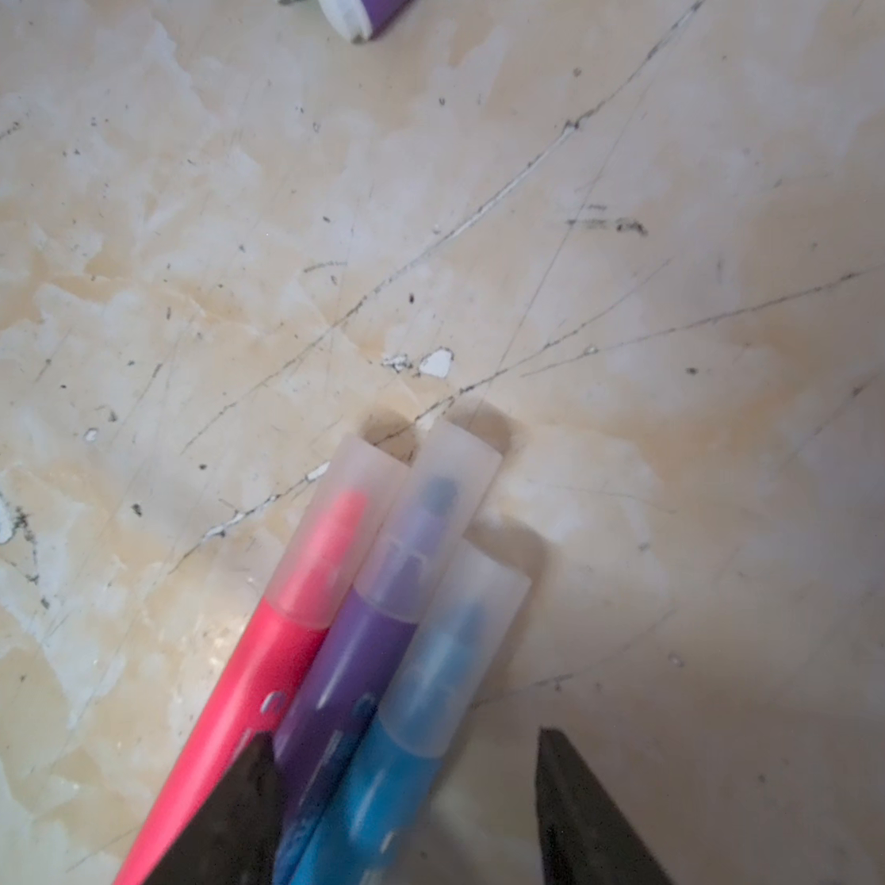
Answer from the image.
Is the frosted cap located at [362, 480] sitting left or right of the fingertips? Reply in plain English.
For alignment with the frosted cap located at [362, 480], the direction of travel is left.
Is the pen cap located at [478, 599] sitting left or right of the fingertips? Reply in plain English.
For alignment with the pen cap located at [478, 599], the direction of travel is right.
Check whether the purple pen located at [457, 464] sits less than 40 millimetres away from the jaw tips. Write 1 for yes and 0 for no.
0
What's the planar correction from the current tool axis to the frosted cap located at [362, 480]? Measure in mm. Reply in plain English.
The alignment correction needed for the frosted cap located at [362, 480] in the gripper frame is 10 millimetres to the left and 36 millimetres up.
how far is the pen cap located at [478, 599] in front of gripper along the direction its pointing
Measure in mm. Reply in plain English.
For the fingertips to be even with the pen cap located at [478, 599], the arm must advance 19 millimetres.
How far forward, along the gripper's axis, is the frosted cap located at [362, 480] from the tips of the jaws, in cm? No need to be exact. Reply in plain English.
Along the gripper's pointing direction, the frosted cap located at [362, 480] lies ahead of the fingertips by 3 centimetres.
